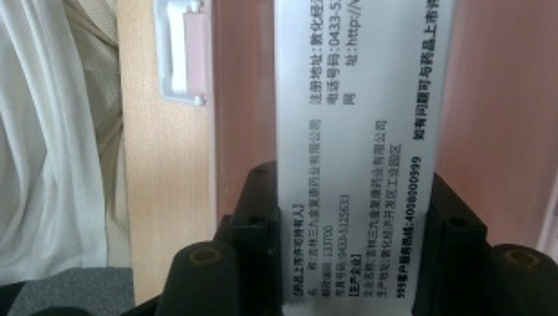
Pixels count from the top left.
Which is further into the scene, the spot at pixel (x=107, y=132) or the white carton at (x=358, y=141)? the spot at pixel (x=107, y=132)
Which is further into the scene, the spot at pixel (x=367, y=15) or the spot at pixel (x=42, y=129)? the spot at pixel (x=42, y=129)
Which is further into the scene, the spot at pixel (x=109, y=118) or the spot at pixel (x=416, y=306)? the spot at pixel (x=109, y=118)
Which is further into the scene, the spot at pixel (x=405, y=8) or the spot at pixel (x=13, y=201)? the spot at pixel (x=13, y=201)
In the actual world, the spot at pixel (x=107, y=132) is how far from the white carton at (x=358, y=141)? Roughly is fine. about 0.33 m
